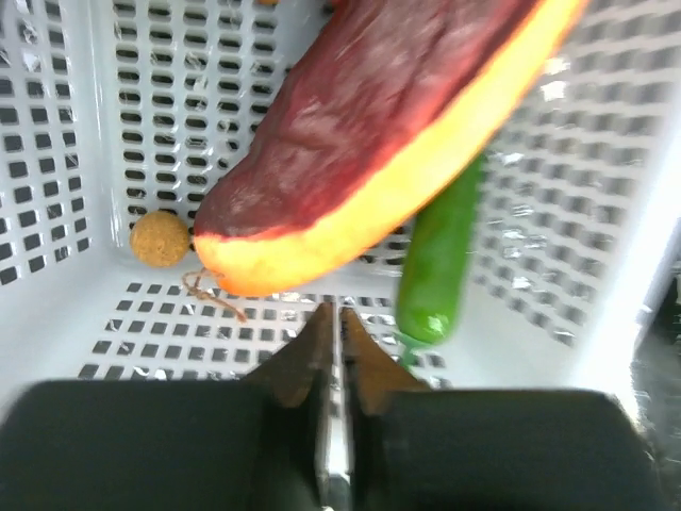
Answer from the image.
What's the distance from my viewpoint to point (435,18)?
145 mm.

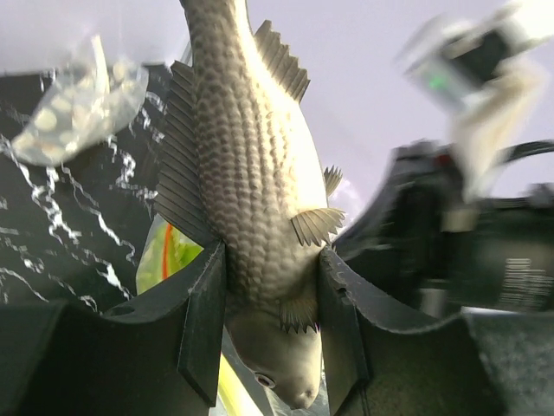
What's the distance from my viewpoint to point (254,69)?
123 mm.

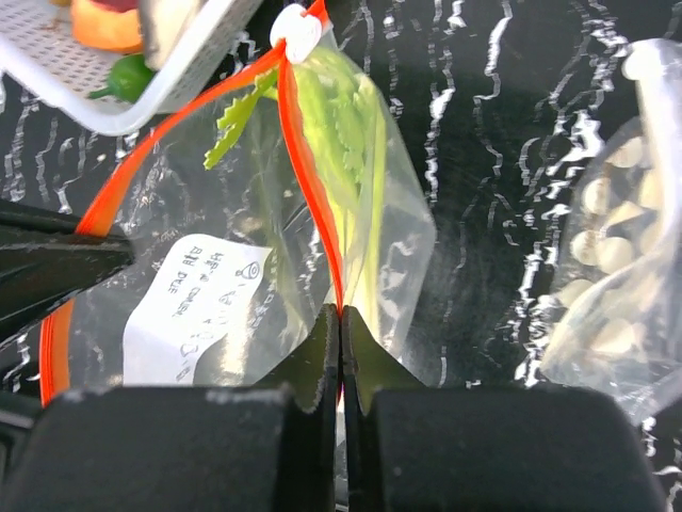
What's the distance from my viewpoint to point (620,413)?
34 mm.

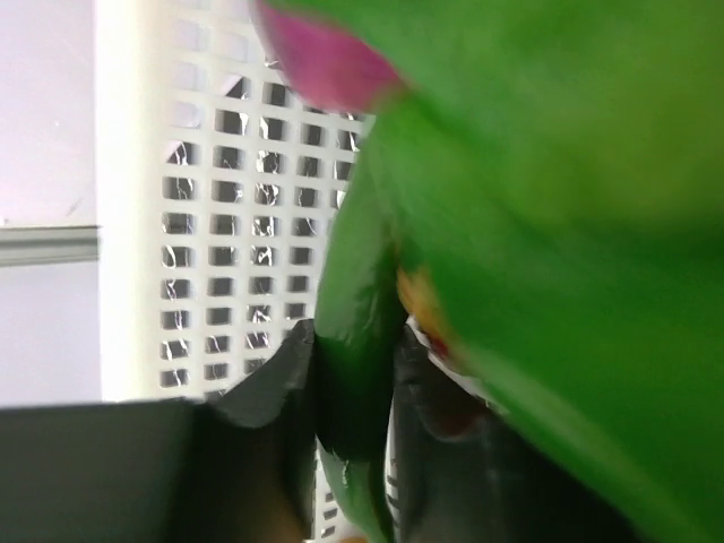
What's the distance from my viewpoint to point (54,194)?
376 mm.

